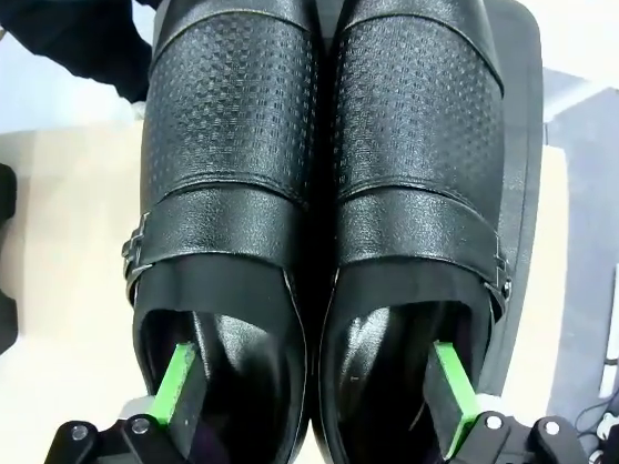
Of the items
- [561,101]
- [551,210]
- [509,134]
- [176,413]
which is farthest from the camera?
[561,101]

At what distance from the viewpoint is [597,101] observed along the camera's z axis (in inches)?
45.35

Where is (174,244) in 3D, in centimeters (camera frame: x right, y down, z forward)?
(-3.7, 0.3, 10.7)

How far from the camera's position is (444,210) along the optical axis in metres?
0.111

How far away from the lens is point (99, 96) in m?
1.070

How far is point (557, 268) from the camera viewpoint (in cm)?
29.4

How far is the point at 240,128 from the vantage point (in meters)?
0.128

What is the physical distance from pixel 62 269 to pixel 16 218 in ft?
0.248

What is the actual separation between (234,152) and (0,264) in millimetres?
330

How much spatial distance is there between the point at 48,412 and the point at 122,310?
14.5 cm

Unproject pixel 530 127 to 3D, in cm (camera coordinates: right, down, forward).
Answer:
(12.7, -6.1, 20.1)

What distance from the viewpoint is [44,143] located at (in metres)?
0.307

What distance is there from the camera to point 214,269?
10.4cm

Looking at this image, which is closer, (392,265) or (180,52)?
(392,265)

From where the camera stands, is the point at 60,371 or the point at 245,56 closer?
the point at 245,56

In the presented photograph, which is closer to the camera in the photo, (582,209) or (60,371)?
(60,371)

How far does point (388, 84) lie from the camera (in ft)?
0.436

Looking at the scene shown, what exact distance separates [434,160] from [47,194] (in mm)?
329

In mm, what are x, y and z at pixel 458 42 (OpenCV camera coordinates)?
(57, -72, 135)

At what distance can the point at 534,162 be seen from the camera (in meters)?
0.206

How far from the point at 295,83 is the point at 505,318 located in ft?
0.584

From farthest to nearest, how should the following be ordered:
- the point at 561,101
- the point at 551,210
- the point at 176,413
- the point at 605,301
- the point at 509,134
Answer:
the point at 605,301 → the point at 561,101 → the point at 551,210 → the point at 509,134 → the point at 176,413

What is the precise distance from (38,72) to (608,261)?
2.092 metres
